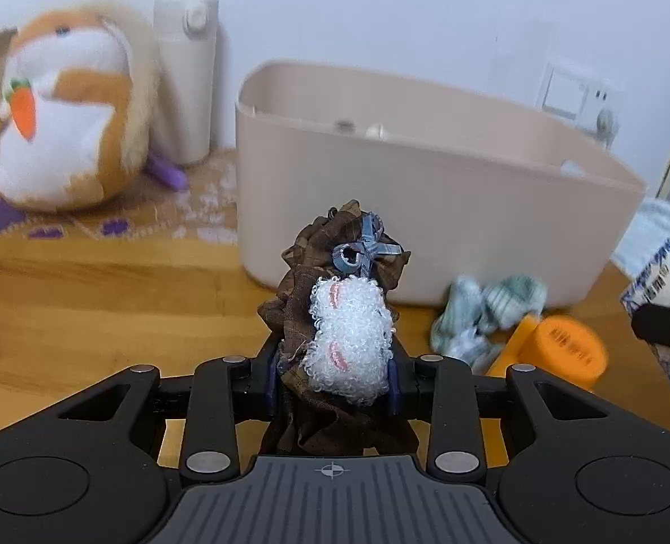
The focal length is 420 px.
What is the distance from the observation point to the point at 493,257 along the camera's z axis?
0.246 meters

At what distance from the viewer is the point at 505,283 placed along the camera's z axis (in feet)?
0.777

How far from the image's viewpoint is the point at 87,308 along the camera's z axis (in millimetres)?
233

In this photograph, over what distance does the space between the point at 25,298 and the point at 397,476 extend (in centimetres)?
27.0

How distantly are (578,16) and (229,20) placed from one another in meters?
0.454

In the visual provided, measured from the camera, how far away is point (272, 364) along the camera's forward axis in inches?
4.47

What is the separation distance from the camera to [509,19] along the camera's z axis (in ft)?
1.386

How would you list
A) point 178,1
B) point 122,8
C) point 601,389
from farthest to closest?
point 178,1
point 122,8
point 601,389

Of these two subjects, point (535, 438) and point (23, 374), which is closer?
point (535, 438)

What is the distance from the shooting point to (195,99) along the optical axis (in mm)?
371

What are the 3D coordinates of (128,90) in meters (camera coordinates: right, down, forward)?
(-0.156, -0.135, 0.270)

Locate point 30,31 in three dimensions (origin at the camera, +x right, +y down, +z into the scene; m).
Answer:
(-0.238, -0.181, 0.223)

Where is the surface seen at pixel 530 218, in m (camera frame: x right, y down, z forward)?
(0.114, -0.030, 0.227)

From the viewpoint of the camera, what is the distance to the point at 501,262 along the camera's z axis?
25.0cm

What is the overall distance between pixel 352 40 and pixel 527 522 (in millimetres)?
470

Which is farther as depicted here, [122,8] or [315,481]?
[122,8]

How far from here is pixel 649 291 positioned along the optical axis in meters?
0.171

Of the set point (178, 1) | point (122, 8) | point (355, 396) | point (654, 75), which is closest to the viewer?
point (355, 396)

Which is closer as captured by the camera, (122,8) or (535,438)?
(535,438)

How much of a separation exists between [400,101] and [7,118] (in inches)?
13.71

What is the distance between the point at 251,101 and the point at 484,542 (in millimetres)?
304

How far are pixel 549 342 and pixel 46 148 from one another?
1.082ft

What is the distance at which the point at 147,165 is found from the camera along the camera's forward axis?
14.86 inches
